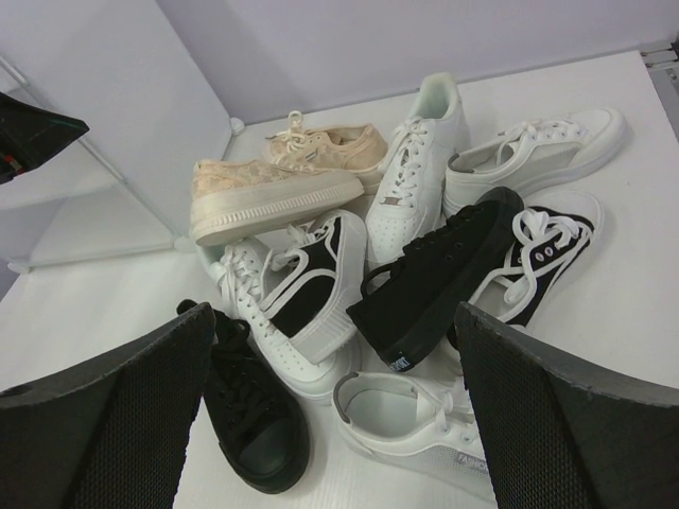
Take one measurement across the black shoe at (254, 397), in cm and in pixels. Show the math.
Real size ~ 8.3 cm
Endpoints: (212, 424), (279, 382)
Apparent size = sqrt((279 - 212)**2 + (424 - 382)**2) = 79 px
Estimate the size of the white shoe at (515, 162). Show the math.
Real size ~ 22.8 cm
Endpoints: (445, 187), (625, 124)
Apparent size = sqrt((625 - 445)**2 + (187 - 124)**2) = 191 px
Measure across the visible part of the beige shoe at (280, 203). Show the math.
Real size ~ 18.0 cm
Endpoints: (192, 203), (344, 203)
Apparent size = 344 - 192 = 152 px
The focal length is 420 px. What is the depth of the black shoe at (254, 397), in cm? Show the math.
Distance = focal length * real size / apparent size = 420 * 8.3 / 79 = 44.1 cm
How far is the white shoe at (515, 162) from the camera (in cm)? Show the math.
Distance = focal length * real size / apparent size = 420 * 22.8 / 191 = 50.1 cm
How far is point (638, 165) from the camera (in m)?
0.493
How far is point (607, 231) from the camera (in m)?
0.457
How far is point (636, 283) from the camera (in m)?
0.414
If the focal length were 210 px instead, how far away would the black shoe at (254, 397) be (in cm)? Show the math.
Distance = focal length * real size / apparent size = 210 * 8.3 / 79 = 22.1 cm
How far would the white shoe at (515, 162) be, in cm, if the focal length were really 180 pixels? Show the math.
Distance = focal length * real size / apparent size = 180 * 22.8 / 191 = 21.5 cm
